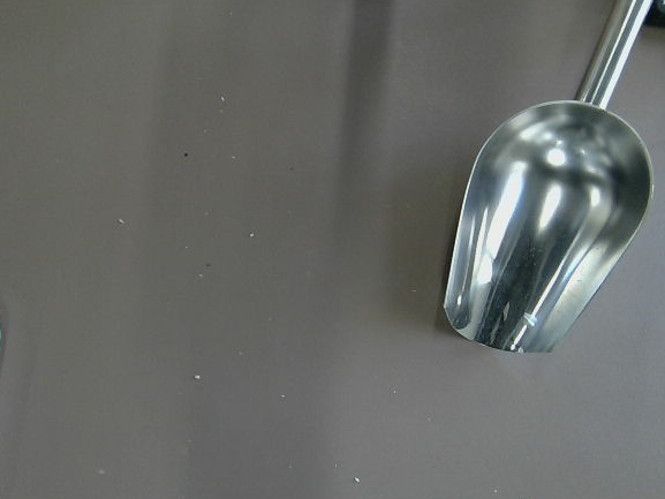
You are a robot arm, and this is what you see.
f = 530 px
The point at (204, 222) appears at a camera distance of 34.2 cm.
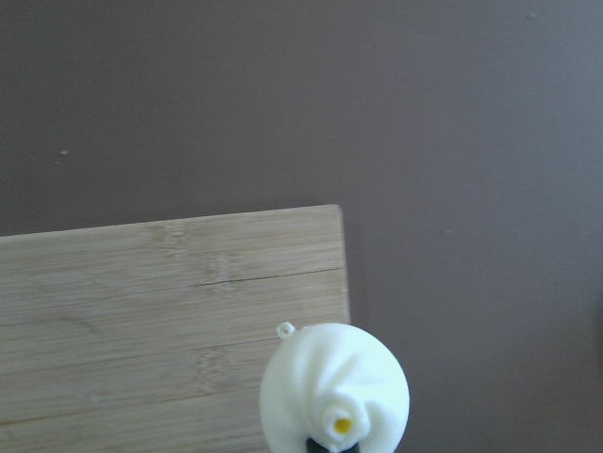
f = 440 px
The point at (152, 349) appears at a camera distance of 21.0 cm.
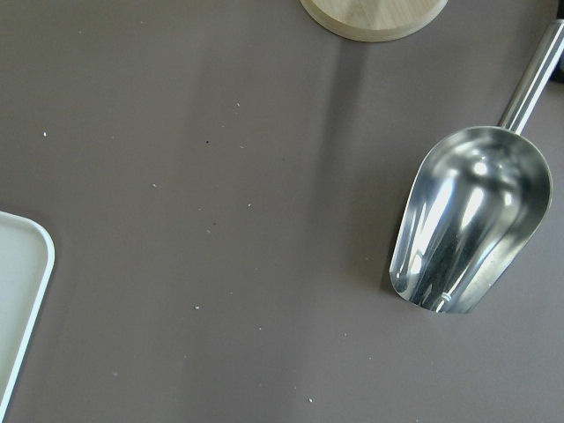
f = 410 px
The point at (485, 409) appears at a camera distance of 31.8 cm.
